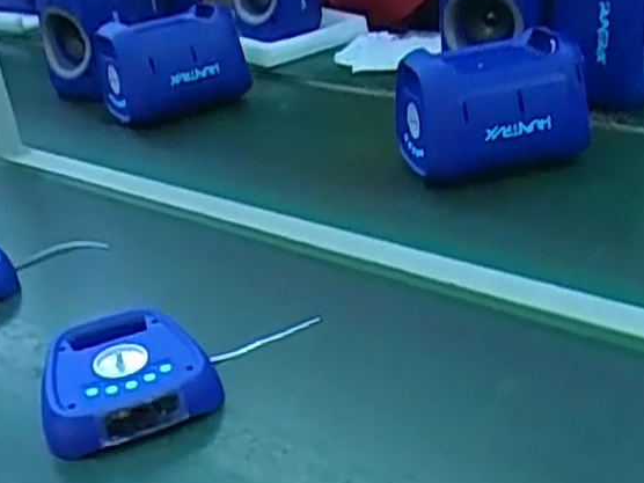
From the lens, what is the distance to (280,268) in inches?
40.39

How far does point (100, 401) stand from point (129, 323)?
103 mm

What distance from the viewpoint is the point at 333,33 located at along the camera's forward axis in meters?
1.324

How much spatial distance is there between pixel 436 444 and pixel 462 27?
26.60 inches

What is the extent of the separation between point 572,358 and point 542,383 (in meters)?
0.036

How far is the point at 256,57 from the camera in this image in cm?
130.9

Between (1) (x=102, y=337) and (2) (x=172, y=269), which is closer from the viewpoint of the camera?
(1) (x=102, y=337)

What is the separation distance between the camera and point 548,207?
3.630 ft

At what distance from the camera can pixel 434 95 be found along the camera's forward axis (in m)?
1.036

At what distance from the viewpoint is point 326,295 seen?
0.921m

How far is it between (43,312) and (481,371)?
0.583 metres

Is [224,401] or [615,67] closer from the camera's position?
[224,401]

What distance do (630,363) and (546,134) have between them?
39.5 centimetres

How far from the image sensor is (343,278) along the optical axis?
93.4cm

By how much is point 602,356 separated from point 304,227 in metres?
0.397

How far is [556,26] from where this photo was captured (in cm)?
111.3

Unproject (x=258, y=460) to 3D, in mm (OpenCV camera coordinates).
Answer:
(-53, 183, 710)

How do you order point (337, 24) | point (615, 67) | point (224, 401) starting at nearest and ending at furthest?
point (224, 401) < point (615, 67) < point (337, 24)

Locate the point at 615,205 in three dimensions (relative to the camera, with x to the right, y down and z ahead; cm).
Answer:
(38.4, -4.7, 110.5)

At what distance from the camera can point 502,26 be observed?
1204mm

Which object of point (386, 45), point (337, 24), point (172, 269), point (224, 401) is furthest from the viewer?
point (386, 45)

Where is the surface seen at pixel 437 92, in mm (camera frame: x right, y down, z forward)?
(141, -182, 1033)

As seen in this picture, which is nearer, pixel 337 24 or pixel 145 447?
pixel 145 447
